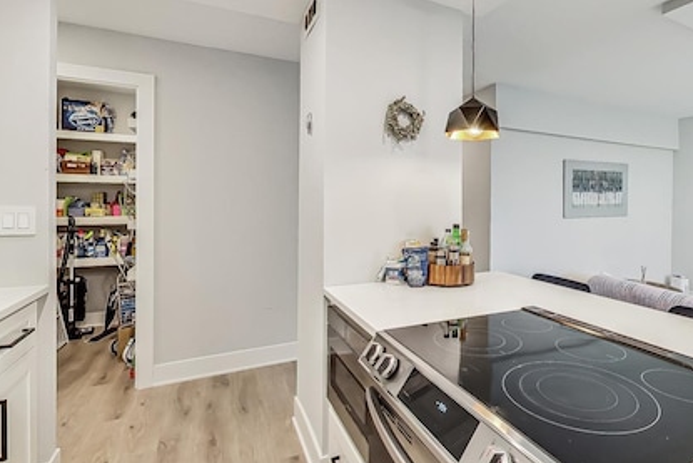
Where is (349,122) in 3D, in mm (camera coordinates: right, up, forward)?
(37, 494, 1936)

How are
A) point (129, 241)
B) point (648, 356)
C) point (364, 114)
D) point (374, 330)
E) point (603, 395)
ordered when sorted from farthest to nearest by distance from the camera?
point (129, 241)
point (364, 114)
point (374, 330)
point (648, 356)
point (603, 395)

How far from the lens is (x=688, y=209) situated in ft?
15.2

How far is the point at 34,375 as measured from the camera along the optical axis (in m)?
1.94

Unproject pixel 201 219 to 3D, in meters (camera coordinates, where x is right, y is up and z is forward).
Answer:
(-1.01, 0.08, 3.25)

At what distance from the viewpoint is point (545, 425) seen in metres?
0.66

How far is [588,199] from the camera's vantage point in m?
4.27

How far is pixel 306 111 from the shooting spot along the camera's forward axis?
226 cm

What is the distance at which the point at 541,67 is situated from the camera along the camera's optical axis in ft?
10.7

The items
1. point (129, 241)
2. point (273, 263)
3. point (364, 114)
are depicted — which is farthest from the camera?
point (129, 241)

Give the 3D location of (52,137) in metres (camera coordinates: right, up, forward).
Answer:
(-1.23, 0.40, 2.06)

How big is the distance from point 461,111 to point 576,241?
3.30m

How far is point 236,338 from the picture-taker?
10.9 feet

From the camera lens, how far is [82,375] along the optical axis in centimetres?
335

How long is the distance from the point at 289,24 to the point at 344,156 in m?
1.28

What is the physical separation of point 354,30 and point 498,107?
90.7 inches

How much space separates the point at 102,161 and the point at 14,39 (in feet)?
7.82

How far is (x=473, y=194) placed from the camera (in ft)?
13.2

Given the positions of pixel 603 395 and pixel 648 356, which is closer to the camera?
pixel 603 395

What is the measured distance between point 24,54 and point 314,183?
1.27 metres

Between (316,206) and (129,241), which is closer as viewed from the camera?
(316,206)

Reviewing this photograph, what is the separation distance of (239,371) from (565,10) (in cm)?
331

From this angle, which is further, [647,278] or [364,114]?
[647,278]
